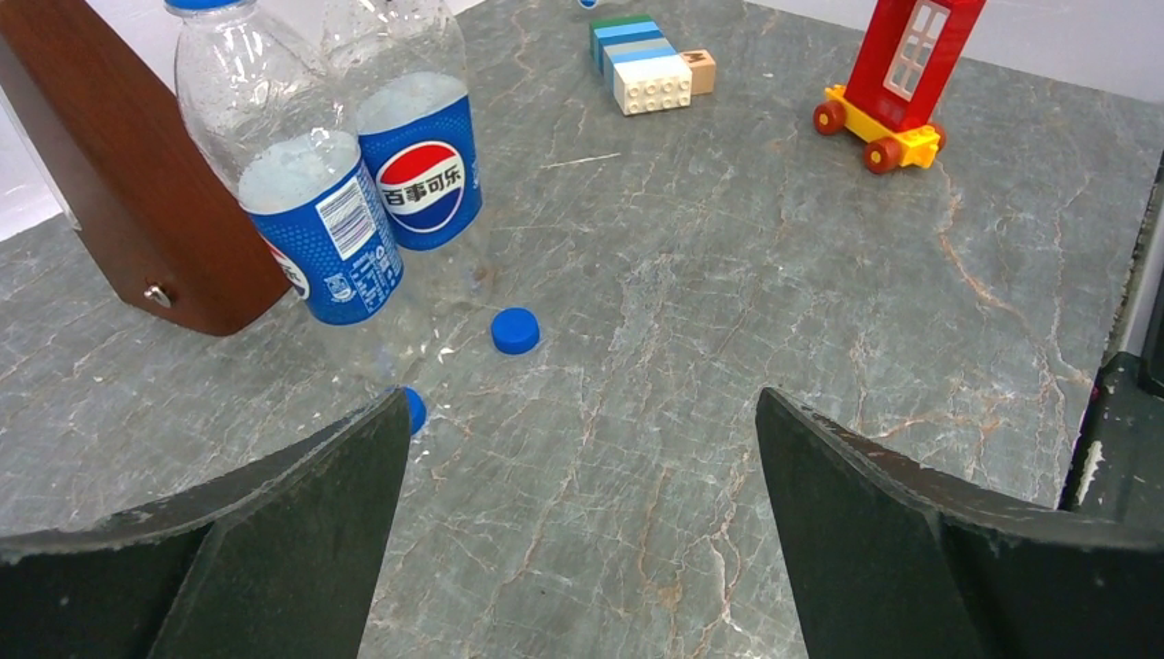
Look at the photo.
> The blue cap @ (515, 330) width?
approximately 2.9cm
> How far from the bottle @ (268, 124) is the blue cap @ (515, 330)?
approximately 18.3cm
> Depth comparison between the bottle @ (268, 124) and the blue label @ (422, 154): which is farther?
the blue label
